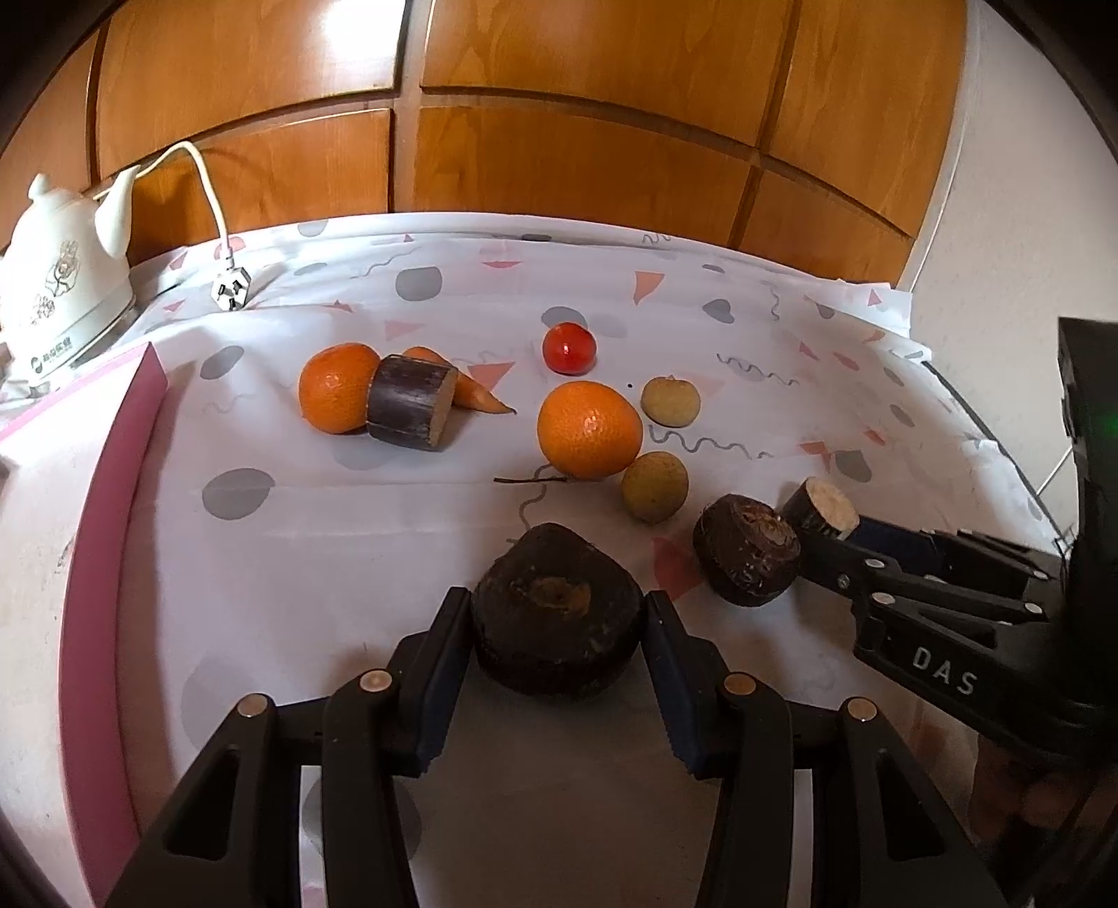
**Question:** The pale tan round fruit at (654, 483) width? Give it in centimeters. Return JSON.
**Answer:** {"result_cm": 2.6}

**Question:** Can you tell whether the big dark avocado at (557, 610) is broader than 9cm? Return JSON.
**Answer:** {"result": false}

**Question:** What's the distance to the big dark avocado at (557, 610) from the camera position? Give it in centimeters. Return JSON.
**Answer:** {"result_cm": 9.8}

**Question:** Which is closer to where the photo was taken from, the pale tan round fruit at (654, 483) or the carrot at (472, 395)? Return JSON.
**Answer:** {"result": "pale tan round fruit"}

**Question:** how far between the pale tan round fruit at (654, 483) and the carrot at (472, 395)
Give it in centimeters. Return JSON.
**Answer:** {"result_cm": 8.9}

